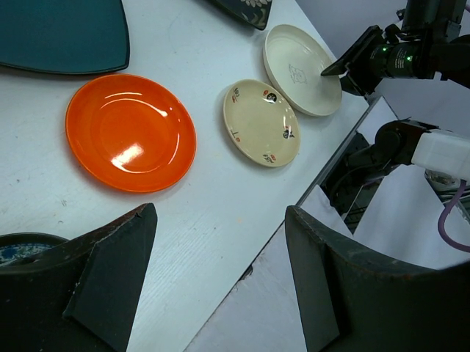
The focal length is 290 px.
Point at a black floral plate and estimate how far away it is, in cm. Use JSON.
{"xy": [252, 11], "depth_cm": 53.4}
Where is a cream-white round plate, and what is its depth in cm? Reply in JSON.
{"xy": [260, 119], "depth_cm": 47.6}
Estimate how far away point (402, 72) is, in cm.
44.5
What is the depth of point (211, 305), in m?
0.343
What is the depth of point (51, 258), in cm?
7.9
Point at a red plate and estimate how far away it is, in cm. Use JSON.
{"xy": [131, 133], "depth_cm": 34.7}
